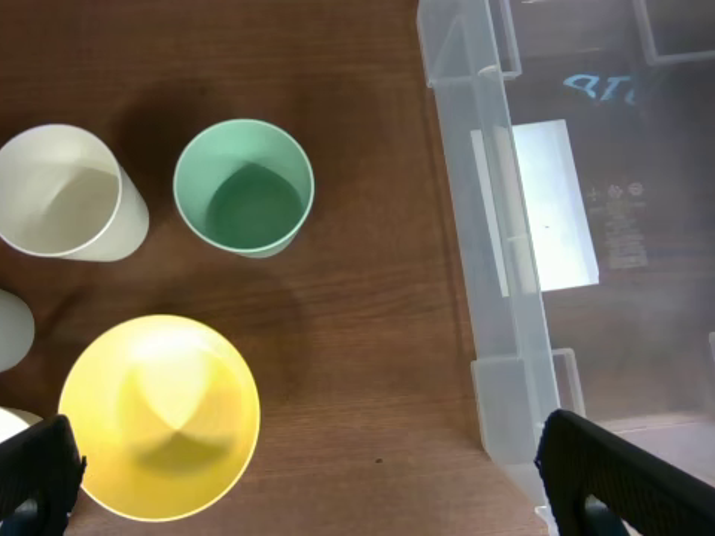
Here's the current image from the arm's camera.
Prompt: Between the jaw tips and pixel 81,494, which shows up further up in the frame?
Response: The jaw tips.

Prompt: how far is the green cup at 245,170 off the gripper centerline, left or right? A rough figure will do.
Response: 2 inches left.

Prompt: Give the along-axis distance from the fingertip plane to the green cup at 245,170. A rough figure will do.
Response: 10 inches.

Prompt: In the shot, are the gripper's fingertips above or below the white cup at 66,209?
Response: Below.

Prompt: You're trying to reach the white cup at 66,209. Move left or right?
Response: Left.

